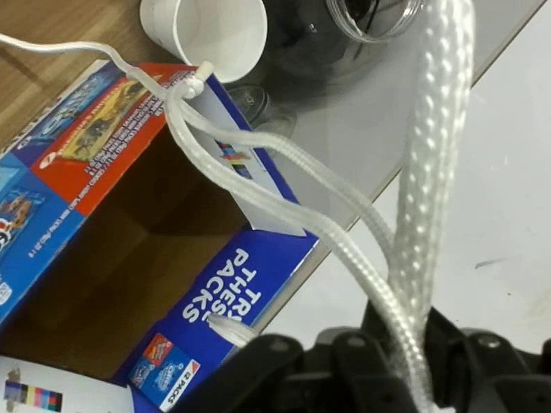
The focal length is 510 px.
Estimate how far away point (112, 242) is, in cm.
55.0
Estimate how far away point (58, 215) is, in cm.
30.6
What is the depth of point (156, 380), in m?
0.416
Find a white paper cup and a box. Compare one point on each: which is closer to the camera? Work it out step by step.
White paper cup: pixel (206, 29), depth ≈ 45.5 cm
Box: pixel (87, 245), depth ≈ 53.5 cm
Depths: 45.5 < 53.5
Answer: white paper cup
